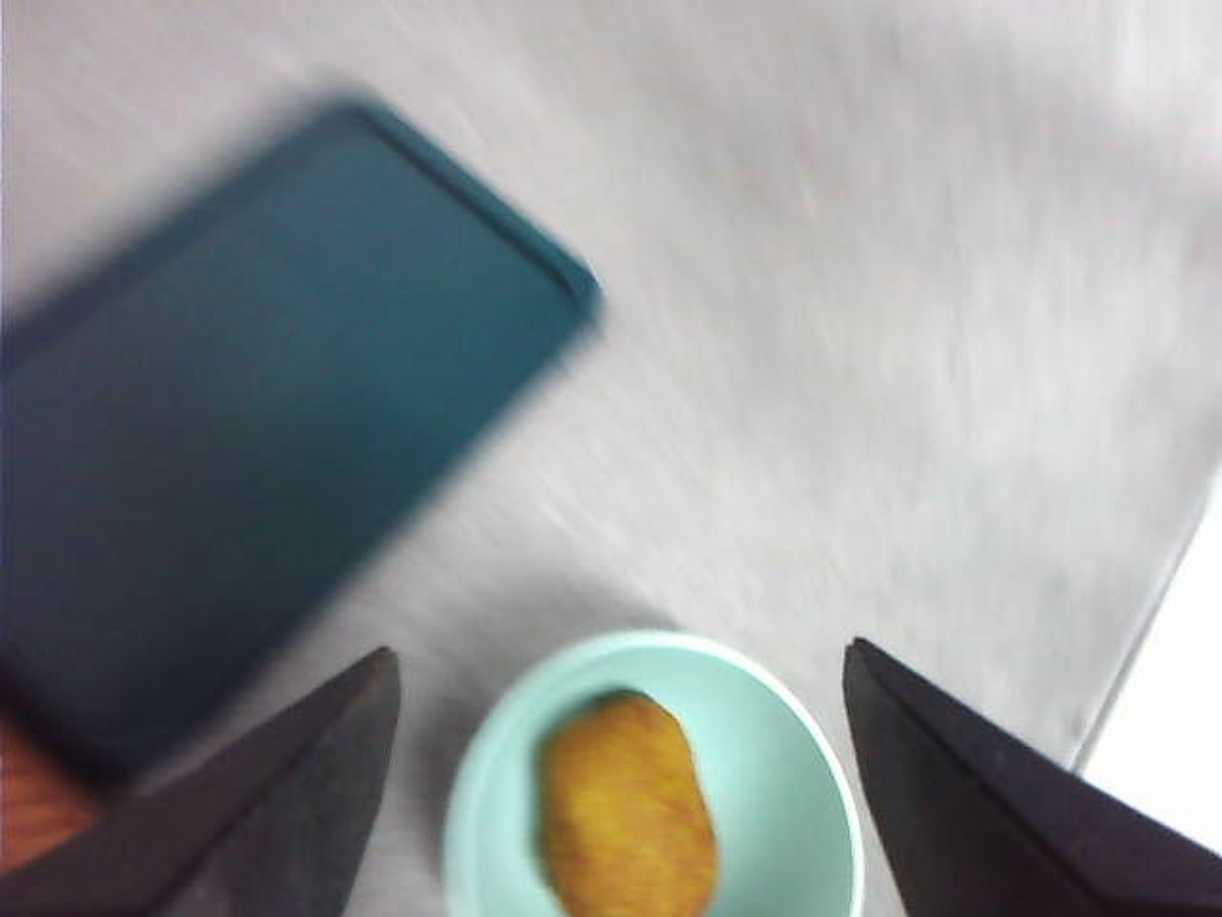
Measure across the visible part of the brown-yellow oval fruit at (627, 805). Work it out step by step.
True size ≈ 5.1 cm
Edge pixels: (543, 805), (705, 805)
Size in pixels = 705 − 543 = 162 px
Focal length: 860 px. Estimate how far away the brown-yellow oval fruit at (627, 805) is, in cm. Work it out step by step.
Depth = focal length × true size ÷ size in pixels = 860 × 5.1 ÷ 162 = 27.1 cm
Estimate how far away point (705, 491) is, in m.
0.360
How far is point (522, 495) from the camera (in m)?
0.344
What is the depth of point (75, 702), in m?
0.284
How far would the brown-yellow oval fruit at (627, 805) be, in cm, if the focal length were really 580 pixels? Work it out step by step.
Depth = focal length × true size ÷ size in pixels = 580 × 5.1 ÷ 162 = 18.3 cm
